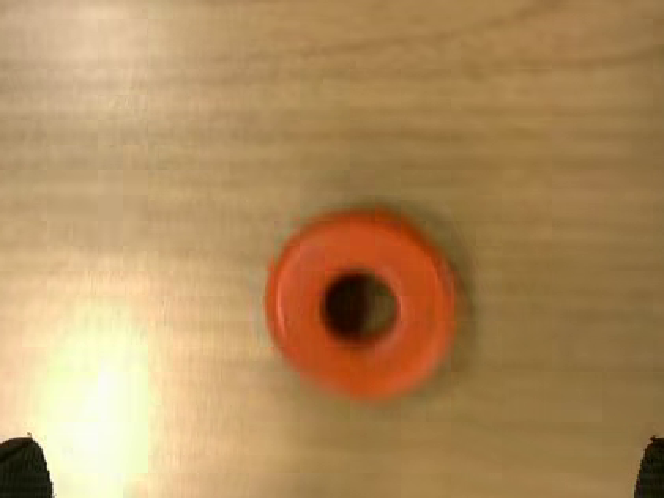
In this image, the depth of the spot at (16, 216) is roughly 16 centimeters.
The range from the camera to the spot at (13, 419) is 16 centimeters.
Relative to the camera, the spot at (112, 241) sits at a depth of 16 centimeters.
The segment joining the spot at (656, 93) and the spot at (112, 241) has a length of 14 centimeters.
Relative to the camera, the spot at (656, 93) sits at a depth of 14 centimeters.
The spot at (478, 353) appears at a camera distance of 15 centimeters.
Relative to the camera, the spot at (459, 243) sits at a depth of 15 centimeters.
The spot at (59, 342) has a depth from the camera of 16 centimeters.
